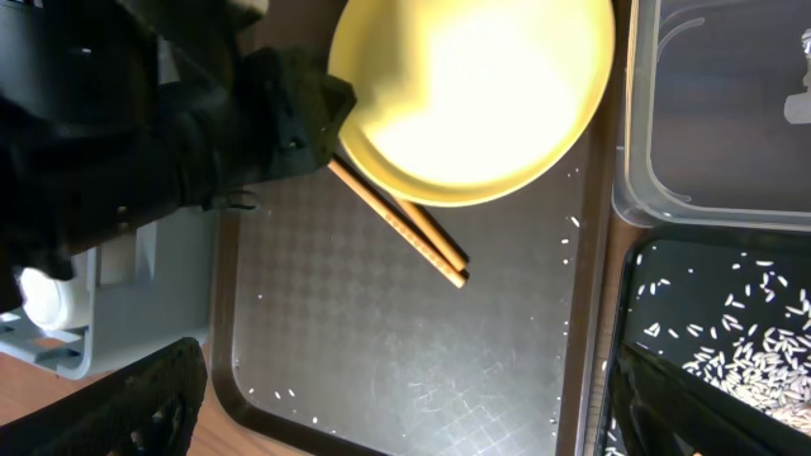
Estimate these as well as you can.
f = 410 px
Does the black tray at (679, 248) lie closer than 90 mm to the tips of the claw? no
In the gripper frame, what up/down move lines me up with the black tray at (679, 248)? down by 36 mm
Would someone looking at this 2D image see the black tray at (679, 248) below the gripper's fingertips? no
